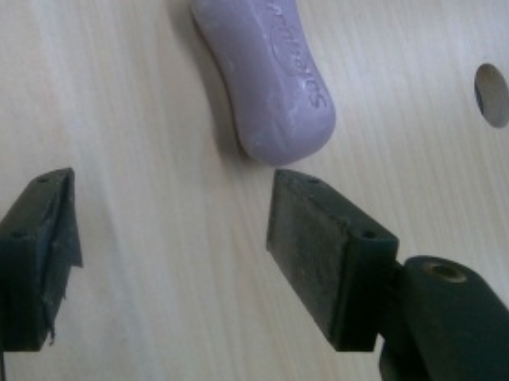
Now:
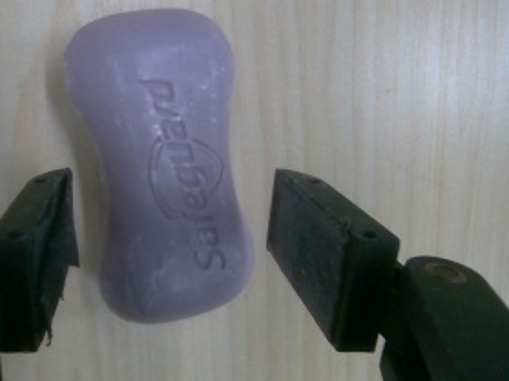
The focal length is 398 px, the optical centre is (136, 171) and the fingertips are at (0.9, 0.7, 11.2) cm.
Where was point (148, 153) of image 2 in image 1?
[269, 34]
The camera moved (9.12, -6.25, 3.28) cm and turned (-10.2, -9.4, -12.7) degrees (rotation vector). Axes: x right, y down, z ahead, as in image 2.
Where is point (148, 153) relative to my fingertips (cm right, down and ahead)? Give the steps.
Match in image 1: (269, 34)
Lens distortion: small
Without the rotation = (269, 34) rotated by (10.2, 9.4, 12.7) degrees = (402, -19)
Shift in x = 402 - 148 = 254 px
Pixels from centre = 402 - 136 = 266 px
Depth = (focal length * move right - pixels from centre * move ahead) / shift = (398 * 9.12 - 266 * 3.28) / 254 = (3629.76 - 872.48) / 254 = 2757.28 / 254 = 10.9 cm
Right of the camera = (x - centre x) * depth / focal length = (148 - 136) * 10.9 / 398 = 0.3 cm
Down from the camera = (y - centre y) * depth / focal length = (153 - 171) * 10.9 / 398 = -0.5 cm
From the fingertips = (right, down, depth) - fingertips = (0.3, -0.5, 10.9) - (0.9, 0.7, 11.2) = (-0.6, -1.2, -0.3) cm
Would closing now pinch that exact spot? maybe
